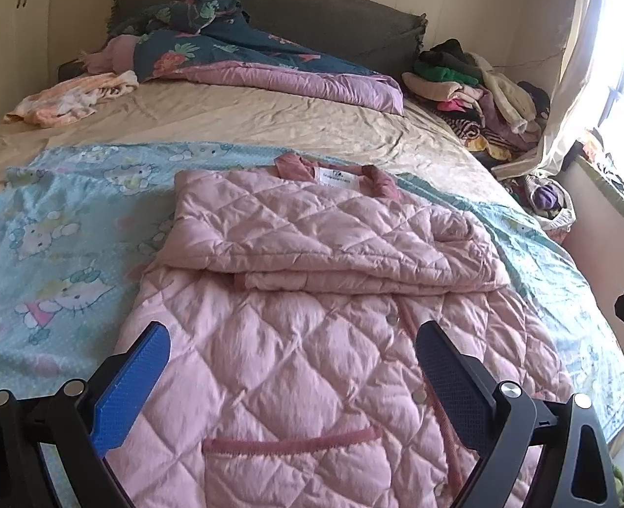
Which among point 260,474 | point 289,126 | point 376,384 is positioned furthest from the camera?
point 289,126

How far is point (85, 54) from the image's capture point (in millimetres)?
1338

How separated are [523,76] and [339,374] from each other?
2.672 m

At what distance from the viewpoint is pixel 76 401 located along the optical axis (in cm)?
5.4

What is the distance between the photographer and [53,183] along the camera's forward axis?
37.4cm

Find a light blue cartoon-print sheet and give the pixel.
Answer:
[22,244]

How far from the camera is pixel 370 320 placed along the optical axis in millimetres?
319

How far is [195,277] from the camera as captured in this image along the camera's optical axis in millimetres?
301

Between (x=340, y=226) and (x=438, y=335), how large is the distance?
0.266m

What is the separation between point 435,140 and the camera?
1071mm

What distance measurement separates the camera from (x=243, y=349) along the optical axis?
25.5cm

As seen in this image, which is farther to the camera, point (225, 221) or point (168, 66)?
point (168, 66)

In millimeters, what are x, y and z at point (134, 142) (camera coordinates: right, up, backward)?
(-391, 247, -556)

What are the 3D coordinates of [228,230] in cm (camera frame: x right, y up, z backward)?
(-9.3, 2.7, -33.0)

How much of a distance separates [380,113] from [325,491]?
1314 mm

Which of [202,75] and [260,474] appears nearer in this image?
[260,474]

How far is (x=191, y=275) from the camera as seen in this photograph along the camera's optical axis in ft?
0.990

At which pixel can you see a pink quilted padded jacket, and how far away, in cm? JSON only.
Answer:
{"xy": [292, 323], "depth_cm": 29.0}

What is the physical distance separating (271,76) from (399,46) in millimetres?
1182
